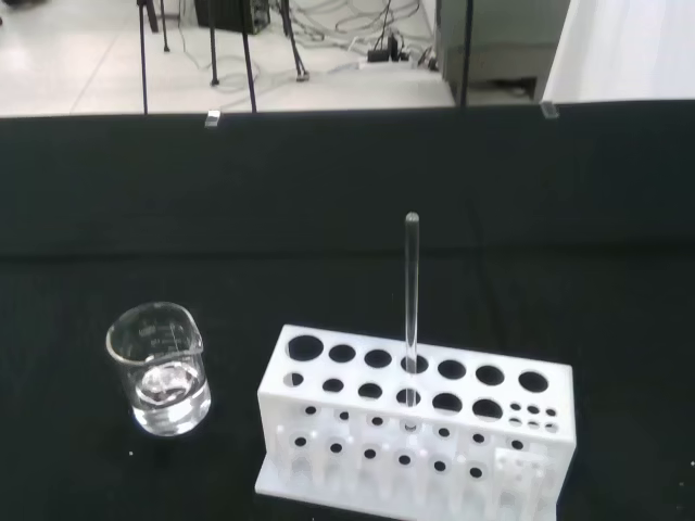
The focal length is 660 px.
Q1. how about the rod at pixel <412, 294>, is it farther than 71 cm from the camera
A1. no

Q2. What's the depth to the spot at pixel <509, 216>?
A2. Somewhere near 78.7 cm.

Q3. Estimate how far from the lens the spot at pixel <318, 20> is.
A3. I'd estimate 326.2 cm.

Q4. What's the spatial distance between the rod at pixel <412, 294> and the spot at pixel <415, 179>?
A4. About 44.1 cm apart.

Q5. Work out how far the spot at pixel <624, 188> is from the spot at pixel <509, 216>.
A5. Estimated: 15.9 cm.

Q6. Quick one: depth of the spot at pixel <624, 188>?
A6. Estimated at 82.5 cm.

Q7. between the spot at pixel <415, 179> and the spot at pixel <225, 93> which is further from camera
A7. The spot at pixel <225, 93> lies farther out.

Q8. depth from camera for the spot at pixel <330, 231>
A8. About 77.3 cm from the camera.

